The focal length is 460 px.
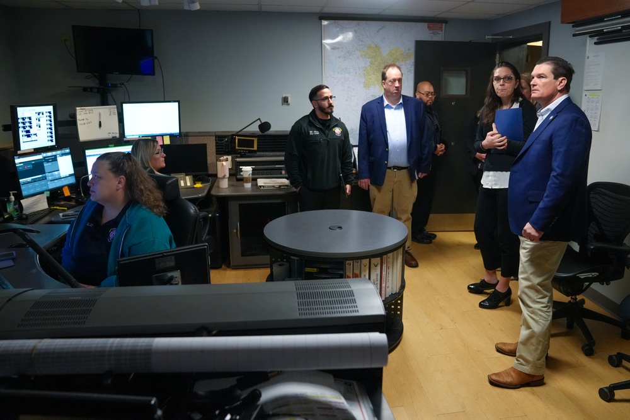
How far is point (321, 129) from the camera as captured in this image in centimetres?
371

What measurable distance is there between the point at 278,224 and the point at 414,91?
2.86 m

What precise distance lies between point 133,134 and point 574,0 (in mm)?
3653

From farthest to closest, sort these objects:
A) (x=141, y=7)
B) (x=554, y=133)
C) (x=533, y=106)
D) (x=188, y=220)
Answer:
(x=141, y=7)
(x=533, y=106)
(x=188, y=220)
(x=554, y=133)

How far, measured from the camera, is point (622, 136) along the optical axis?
3.06m

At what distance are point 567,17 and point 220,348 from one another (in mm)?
3735

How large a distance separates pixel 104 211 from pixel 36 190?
139 centimetres

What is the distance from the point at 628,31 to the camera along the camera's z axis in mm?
2883

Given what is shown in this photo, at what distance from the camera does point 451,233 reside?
495 cm

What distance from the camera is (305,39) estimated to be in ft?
15.7

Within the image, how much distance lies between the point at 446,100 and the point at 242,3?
2262 millimetres

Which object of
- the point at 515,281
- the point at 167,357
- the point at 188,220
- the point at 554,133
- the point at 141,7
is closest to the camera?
the point at 167,357

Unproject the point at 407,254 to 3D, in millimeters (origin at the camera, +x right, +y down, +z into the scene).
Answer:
(833, 396, 4148)

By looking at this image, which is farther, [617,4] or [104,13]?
[104,13]

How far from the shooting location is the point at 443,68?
484cm

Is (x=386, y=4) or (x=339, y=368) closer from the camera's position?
(x=339, y=368)

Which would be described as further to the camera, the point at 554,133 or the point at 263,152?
the point at 263,152

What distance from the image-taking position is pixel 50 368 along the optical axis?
2.21ft

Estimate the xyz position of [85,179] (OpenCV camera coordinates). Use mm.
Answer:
(-1695, -223, 3414)

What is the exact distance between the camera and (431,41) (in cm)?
480

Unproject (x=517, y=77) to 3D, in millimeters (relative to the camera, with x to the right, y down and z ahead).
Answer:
(1287, -841, 2939)

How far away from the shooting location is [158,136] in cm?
426

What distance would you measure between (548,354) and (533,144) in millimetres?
1275
